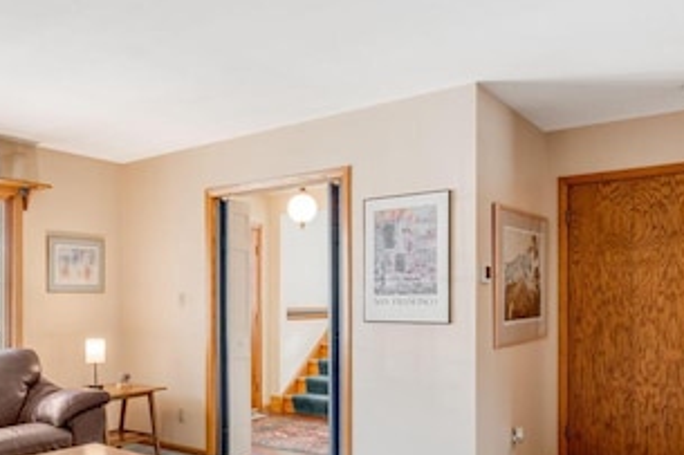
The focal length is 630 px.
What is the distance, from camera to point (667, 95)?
425 cm

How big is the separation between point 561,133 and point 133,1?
3.42 metres

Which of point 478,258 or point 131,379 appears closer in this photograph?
point 478,258

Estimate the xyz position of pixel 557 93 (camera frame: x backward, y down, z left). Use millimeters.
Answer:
(-4127, -785, -1266)

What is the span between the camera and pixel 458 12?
2.92 meters

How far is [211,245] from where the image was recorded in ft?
16.3

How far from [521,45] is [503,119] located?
974 mm

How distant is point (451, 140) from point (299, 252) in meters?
3.89

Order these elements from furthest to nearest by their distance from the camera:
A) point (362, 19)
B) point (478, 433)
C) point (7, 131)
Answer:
point (7, 131) > point (478, 433) > point (362, 19)

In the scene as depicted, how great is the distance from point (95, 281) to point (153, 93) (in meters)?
2.23

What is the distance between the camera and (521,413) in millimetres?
4396

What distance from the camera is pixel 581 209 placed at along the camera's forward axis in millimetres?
4946

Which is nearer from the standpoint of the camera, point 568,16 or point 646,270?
point 568,16

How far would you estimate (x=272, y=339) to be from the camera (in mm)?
6939

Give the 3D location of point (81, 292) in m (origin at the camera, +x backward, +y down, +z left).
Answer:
(-5.20, 0.57, 2.25)

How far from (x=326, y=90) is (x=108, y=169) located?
2592 mm

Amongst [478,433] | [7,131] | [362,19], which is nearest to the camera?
[362,19]

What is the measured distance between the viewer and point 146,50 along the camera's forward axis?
3188 millimetres

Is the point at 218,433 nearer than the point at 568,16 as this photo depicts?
No

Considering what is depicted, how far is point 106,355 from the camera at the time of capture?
17.5ft

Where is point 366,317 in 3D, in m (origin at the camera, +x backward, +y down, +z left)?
(-4.15, 0.60, -0.14)

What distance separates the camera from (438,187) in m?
3.96

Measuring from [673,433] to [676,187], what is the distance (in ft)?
5.47
